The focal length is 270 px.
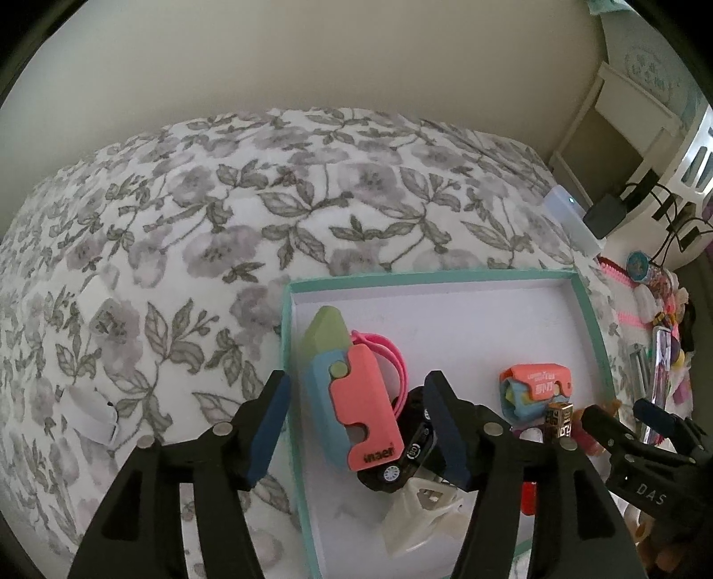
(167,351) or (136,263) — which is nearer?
(167,351)

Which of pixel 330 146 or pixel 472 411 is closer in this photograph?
pixel 472 411

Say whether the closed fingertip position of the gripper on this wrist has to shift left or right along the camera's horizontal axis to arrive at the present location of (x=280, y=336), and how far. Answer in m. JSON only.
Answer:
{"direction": "left", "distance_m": 0.056}

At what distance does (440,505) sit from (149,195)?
411 millimetres

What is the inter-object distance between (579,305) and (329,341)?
0.263 metres

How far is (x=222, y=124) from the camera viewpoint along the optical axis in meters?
0.321

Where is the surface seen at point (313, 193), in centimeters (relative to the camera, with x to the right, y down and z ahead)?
(-4.2, -11.4, 25.8)

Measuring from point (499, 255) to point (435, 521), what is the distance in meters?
0.247

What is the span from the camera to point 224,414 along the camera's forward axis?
6.65 inches

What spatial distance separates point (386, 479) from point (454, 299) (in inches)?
5.96

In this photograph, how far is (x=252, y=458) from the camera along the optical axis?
67mm

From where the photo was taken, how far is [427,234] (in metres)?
0.253

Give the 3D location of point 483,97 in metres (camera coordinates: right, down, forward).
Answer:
(0.231, -0.377, 0.348)

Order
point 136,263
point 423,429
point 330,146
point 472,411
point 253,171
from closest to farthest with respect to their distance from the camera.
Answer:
point 472,411 → point 423,429 → point 136,263 → point 253,171 → point 330,146

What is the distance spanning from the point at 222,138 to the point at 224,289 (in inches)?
10.04

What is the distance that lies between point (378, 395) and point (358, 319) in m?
0.073

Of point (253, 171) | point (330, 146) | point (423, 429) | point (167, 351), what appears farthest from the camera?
point (330, 146)

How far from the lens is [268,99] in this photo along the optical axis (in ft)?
1.125

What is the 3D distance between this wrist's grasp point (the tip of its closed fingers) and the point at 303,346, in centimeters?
5.3

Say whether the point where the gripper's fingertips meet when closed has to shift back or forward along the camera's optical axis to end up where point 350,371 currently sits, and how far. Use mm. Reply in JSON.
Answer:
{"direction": "forward", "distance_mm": 20}

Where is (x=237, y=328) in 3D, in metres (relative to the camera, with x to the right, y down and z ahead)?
(-0.091, 0.017, 0.197)

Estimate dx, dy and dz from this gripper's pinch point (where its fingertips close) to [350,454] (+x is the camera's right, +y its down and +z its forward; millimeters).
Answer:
(-3, 41, -5)

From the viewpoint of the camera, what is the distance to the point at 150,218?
23.3cm

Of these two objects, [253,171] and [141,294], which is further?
[253,171]

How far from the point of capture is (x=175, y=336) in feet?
0.614

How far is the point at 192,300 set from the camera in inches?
7.93

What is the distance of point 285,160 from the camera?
0.929 feet
